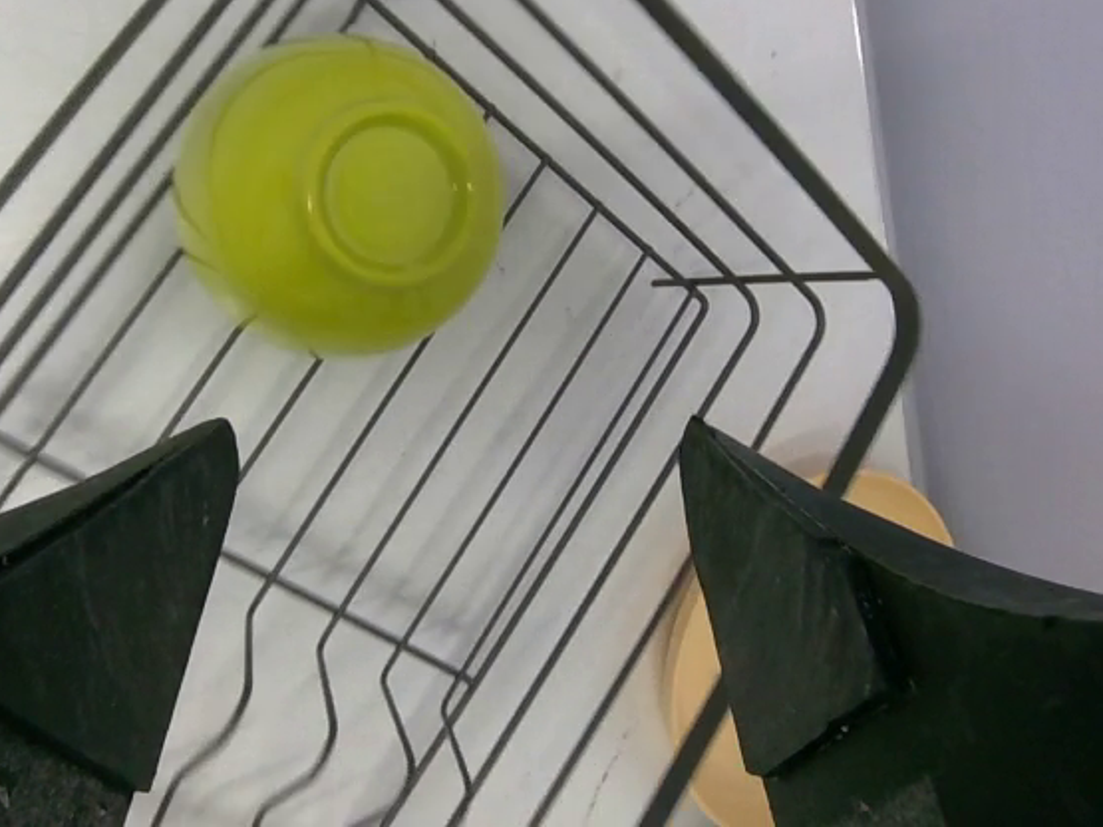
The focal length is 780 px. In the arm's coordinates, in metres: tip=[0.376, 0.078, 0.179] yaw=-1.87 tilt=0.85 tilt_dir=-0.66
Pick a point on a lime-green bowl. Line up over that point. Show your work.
Lime-green bowl: pixel (340, 175)
Going straight down, the gripper lands at: (312, 355)
Gap right in the picture ≈ -0.004 m
Gap up in the picture ≈ 0.060 m
Picture right, in the arm's axes = (cos(yaw), sin(yaw)) = (cos(-1.87), sin(-1.87)) = (-0.295, -0.956)
Picture up, in the arm's axes = (-sin(yaw), cos(yaw)) = (0.956, -0.295)
Move = gap right × picture right + gap up × picture up = -0.004 × (-0.295, -0.956) + 0.060 × (0.956, -0.295) = (0.059, -0.014) m
Target = tip + move = (0.376, 0.078) + (0.059, -0.014) = (0.435, 0.064) m
Distance to move = √(0.059² + (-0.014)²) = 0.061 m
Lined up to begin with (within 0.02 m)? 0.061 ≥ 0.02, so no
